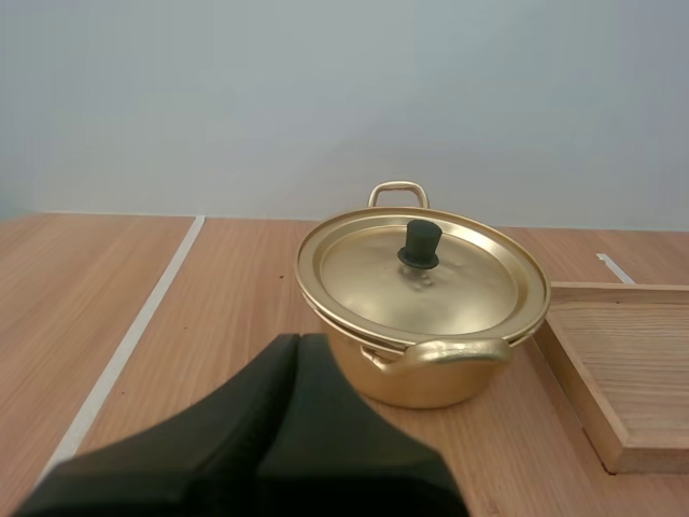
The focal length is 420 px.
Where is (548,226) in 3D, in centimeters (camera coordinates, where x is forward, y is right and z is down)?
(50.5, 23.8, -3.7)

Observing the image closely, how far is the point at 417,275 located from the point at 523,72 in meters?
0.273

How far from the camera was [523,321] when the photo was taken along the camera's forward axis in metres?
0.240

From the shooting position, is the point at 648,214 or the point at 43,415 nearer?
the point at 43,415

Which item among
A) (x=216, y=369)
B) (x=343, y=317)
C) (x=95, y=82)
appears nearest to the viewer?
(x=343, y=317)

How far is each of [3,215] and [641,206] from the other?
0.747 meters

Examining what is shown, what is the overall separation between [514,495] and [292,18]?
410 mm

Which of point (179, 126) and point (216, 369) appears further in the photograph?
point (179, 126)

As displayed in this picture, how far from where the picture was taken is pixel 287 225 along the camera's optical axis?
1.575ft

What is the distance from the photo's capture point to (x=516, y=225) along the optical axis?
1.655ft

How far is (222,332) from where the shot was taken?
32.5 centimetres

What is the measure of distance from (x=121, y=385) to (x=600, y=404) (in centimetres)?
30.6

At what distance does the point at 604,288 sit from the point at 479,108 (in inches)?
8.37

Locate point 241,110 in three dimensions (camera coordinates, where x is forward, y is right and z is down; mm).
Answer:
(427, -113, -150)

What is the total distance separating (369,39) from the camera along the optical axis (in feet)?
1.294

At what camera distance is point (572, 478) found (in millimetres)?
237

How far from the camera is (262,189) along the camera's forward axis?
473 mm

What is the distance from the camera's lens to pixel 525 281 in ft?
0.903

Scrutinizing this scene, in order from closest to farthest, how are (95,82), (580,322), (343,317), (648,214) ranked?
1. (343,317)
2. (580,322)
3. (95,82)
4. (648,214)

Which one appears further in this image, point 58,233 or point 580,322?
point 58,233

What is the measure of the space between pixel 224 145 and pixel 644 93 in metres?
0.439

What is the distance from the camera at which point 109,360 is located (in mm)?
293

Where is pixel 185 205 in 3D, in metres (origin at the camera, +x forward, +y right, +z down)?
(0.481, -0.191, -0.060)
